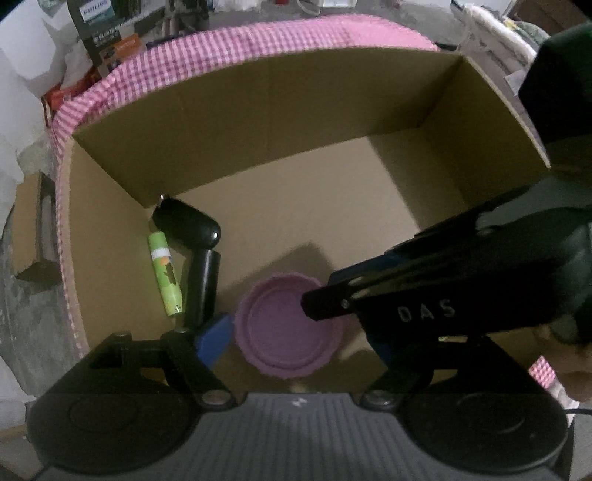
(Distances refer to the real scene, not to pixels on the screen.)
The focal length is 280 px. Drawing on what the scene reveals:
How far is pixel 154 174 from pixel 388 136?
0.746ft

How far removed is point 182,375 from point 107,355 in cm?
3.2

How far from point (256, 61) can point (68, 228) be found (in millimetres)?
145

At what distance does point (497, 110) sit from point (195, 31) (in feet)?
3.327

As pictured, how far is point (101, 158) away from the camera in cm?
14.4

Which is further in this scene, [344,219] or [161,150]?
[344,219]

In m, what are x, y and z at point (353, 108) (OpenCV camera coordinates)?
(0.045, -0.125, 0.215)

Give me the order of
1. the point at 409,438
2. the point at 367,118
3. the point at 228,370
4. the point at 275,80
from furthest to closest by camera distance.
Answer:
1. the point at 367,118
2. the point at 228,370
3. the point at 275,80
4. the point at 409,438

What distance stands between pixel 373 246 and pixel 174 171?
0.579ft

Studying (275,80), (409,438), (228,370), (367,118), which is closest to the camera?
(409,438)

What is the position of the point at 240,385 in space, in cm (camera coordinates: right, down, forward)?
(-4.5, 9.8, 18.5)

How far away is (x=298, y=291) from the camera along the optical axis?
0.162 meters

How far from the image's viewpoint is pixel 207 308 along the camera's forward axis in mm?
185

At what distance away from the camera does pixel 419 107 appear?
0.235 metres

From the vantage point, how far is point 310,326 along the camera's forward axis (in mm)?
152

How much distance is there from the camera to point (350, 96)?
19.9 cm

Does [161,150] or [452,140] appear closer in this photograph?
[161,150]

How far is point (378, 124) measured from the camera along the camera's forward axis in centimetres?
24.6

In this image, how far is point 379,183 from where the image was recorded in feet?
0.808

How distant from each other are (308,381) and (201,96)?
213mm

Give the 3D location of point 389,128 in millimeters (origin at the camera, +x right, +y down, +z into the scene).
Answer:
(91, -129, 256)

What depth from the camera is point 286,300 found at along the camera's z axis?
0.522 feet

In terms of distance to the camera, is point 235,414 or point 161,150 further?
point 161,150
